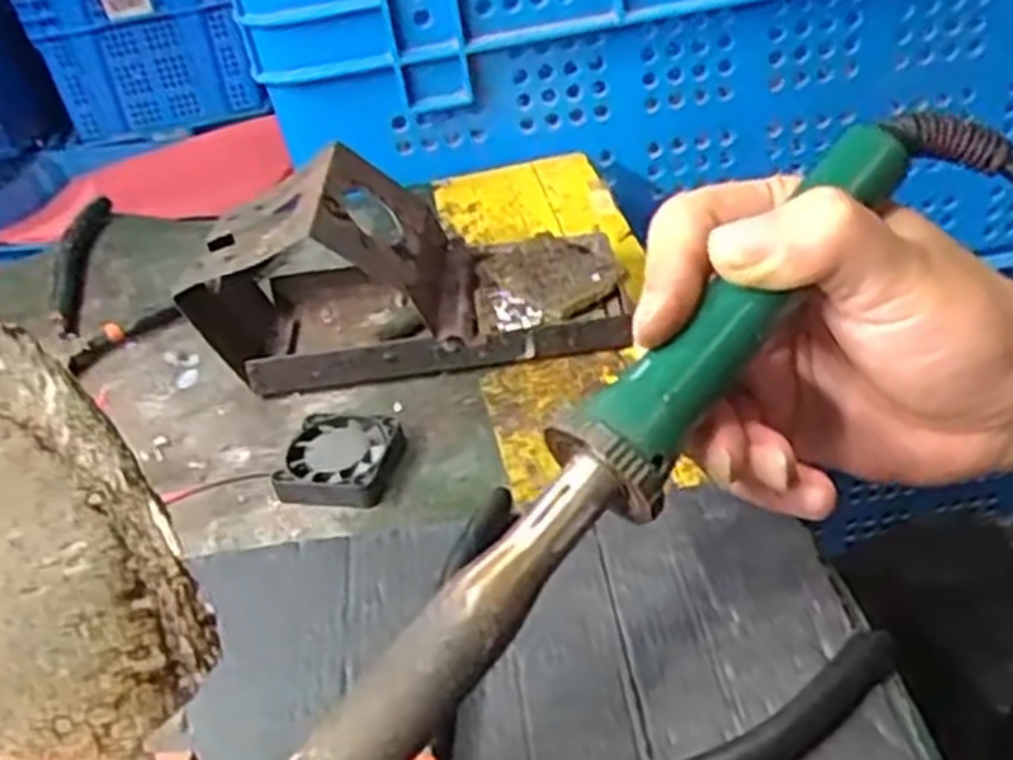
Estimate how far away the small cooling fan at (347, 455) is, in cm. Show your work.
Opposite edges: (284, 458), (401, 457)
Real size ≈ 4.4 cm
Size in the image = sqrt((401 - 284)^2 + (458 - 457)^2) = 117 px
Focal length ≈ 990 px
Depth = focal length * real size / size in the image = 990 * 4.4 / 117 = 37.2 cm
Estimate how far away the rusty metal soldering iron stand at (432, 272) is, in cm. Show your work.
Opposite edges: (174, 301), (606, 240)
Real size ≈ 18.5 cm
Size in the image = sqrt((606 - 174)^2 + (301 - 240)^2) = 436 px
Depth = focal length * real size / size in the image = 990 * 18.5 / 436 = 42.0 cm
